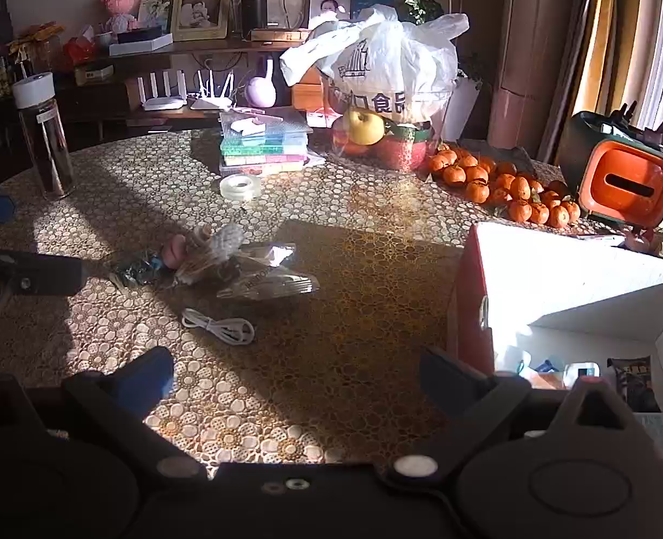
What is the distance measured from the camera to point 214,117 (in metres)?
1.794

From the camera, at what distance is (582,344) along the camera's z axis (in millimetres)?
363

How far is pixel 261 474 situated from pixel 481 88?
1912 mm

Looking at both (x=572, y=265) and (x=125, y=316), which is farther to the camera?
(x=125, y=316)

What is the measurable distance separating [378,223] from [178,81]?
1.799m

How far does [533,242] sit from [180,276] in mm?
343

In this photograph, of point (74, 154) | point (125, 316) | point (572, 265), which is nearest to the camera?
point (572, 265)

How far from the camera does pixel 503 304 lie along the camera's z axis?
14.75 inches

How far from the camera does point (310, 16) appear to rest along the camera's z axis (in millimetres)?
1704

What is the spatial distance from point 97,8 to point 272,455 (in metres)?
2.520

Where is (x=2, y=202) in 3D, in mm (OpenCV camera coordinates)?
(-206, -41, 189)

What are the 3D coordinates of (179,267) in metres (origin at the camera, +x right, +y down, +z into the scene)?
(-0.160, -0.001, 0.404)

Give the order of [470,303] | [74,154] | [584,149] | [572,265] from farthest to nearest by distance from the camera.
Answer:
1. [74,154]
2. [584,149]
3. [572,265]
4. [470,303]

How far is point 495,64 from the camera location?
157.5 cm

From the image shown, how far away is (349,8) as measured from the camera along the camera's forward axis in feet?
5.480

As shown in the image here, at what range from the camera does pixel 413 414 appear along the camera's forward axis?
0.312 meters

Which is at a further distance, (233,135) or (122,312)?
(233,135)

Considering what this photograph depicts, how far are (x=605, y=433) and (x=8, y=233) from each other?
2.243 feet

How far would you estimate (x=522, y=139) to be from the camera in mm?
1573

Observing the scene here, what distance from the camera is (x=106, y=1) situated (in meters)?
1.591

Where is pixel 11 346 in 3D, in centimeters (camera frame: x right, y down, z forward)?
(-33.4, 8.5, 32.1)

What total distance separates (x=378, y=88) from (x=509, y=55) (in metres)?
1.322
